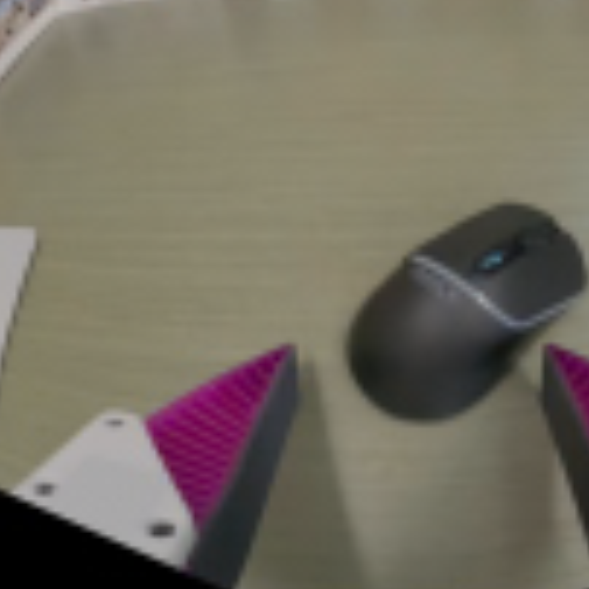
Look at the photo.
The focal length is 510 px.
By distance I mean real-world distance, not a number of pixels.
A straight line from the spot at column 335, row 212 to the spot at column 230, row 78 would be 0.15 meters long.
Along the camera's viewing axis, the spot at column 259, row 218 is 0.26 meters out.
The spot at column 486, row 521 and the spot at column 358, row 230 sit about 0.15 meters from each other.
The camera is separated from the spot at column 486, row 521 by 0.17 meters.
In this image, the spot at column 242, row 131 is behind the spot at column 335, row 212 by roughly 0.05 meters.
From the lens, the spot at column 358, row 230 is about 0.25 meters away.
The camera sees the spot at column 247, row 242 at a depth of 0.26 meters.
